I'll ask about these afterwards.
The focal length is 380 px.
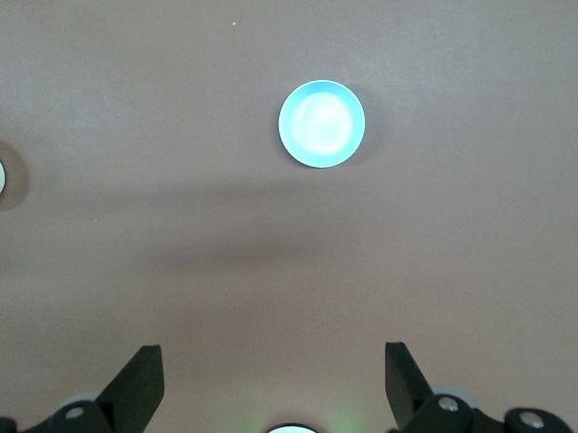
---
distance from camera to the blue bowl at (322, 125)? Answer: 55.8 cm.
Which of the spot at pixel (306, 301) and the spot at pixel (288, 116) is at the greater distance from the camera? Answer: The spot at pixel (306, 301).
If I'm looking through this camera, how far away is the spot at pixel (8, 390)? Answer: The spot at pixel (8, 390) sits about 72.4 cm away.
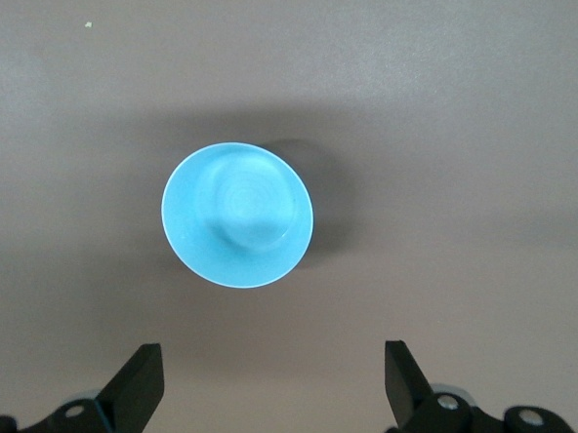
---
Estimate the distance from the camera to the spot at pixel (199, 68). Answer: Maybe 30.8 cm.
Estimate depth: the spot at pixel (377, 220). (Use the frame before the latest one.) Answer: Its depth is about 59.3 cm.
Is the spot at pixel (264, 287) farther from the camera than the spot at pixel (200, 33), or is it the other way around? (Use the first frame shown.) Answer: The spot at pixel (264, 287) is further away.
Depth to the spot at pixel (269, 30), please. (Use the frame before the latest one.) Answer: The spot at pixel (269, 30) sits about 54.1 cm away.
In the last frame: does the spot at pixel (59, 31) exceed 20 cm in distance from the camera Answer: Yes
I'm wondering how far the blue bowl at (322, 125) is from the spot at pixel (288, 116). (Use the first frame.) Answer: About 5.2 cm apart.
